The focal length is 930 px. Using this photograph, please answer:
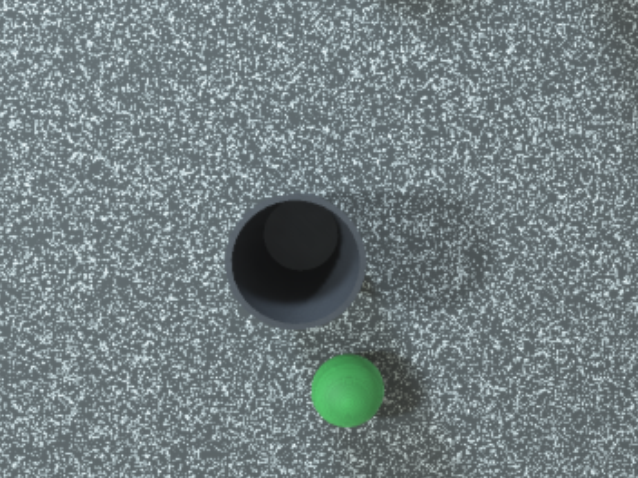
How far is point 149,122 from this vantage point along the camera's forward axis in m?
0.511

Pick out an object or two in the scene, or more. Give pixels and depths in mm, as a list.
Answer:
- cup (296, 261): 520 mm
- ball (347, 390): 496 mm

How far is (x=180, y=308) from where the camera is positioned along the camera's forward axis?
52.9cm

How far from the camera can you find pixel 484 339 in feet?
1.741

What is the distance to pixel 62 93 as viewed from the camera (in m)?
0.509

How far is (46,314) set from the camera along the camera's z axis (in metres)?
0.531

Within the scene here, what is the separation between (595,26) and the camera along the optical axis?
497 millimetres
